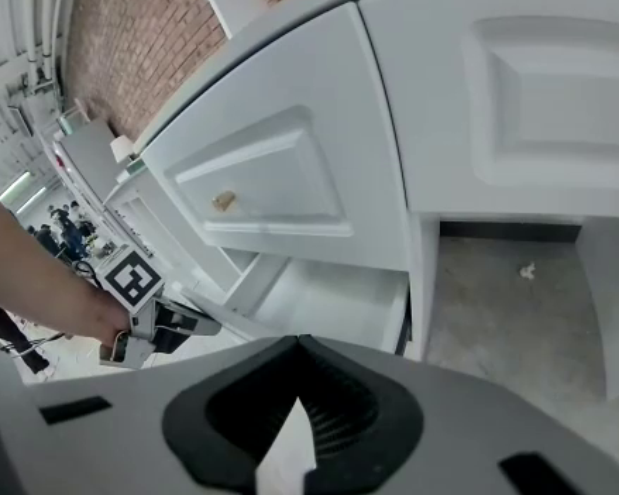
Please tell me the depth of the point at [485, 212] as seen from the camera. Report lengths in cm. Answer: Around 12.9cm
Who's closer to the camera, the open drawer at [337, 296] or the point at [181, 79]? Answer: The open drawer at [337, 296]
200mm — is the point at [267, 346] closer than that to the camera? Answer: Yes
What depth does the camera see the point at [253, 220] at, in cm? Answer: Around 27.5cm
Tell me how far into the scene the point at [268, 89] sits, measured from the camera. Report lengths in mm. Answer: Around 133mm
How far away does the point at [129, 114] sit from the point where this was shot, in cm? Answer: Around 125.9cm
